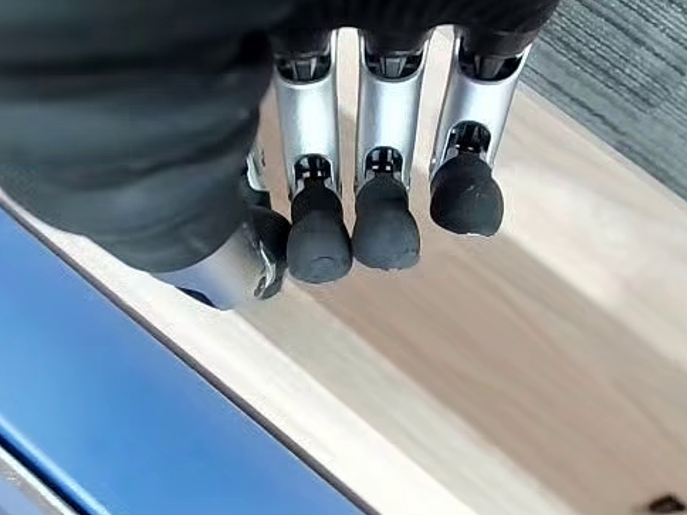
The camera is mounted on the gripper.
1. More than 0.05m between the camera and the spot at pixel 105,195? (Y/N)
Y
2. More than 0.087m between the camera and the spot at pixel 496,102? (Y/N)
Y
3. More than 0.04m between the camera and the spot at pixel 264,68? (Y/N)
Y
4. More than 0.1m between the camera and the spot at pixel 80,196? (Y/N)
N
